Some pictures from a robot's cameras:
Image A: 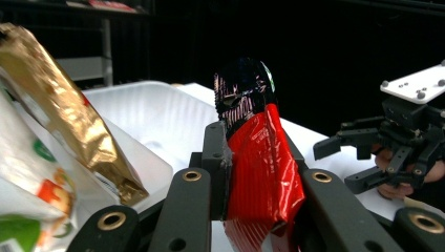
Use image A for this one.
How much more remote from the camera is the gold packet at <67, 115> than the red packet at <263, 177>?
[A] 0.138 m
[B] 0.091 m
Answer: B
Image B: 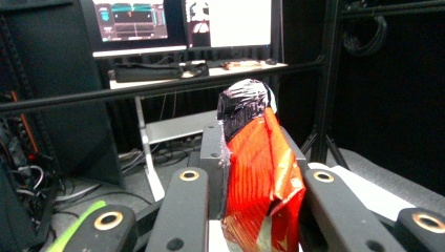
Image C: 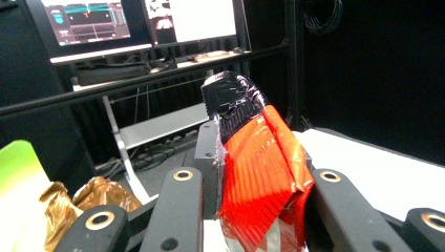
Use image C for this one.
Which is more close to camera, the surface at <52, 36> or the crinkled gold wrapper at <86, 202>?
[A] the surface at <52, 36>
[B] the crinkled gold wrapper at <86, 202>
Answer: B
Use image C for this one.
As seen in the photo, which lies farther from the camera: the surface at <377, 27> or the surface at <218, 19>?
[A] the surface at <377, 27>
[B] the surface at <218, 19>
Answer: B
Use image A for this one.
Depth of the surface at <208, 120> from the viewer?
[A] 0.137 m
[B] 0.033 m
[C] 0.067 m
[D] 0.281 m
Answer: D
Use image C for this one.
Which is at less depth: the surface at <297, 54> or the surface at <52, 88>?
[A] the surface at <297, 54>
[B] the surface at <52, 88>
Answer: B
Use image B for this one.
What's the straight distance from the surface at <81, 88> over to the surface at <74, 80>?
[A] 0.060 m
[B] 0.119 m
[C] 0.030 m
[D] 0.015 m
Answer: A
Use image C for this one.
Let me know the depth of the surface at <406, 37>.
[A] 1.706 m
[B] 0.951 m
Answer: B
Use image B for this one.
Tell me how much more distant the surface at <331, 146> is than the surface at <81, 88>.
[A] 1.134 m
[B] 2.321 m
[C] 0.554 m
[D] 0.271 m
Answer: D
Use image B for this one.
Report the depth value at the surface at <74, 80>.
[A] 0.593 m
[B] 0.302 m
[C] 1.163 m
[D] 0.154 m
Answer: C
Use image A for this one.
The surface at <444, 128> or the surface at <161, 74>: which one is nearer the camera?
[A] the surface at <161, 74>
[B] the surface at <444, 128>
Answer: B
